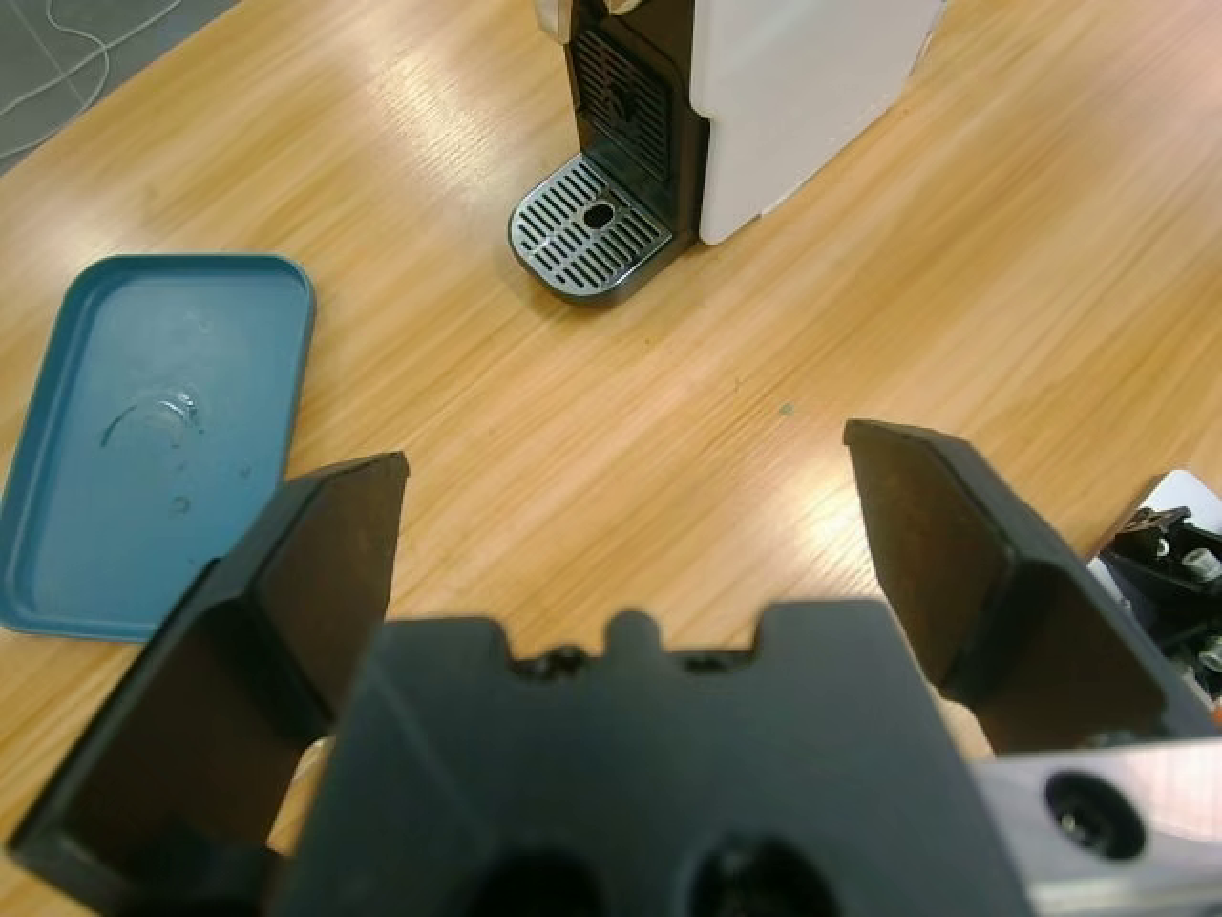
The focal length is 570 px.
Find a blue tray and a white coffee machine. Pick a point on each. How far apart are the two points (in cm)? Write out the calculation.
Blue tray: at (163, 405), depth: about 34.8 cm
White coffee machine: at (711, 104), depth: about 24.6 cm
Gap across the image: about 34.3 cm
Depth gap = 34.8 - 24.6 = 10.2 cm
Straight-line distance = sqrt(gap across the image^2 + depth gap^2) = sqrt(34.3^2 + 10.2^2) = 35.8 cm
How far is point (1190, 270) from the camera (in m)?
0.34
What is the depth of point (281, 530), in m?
0.08
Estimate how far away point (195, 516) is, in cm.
33.0
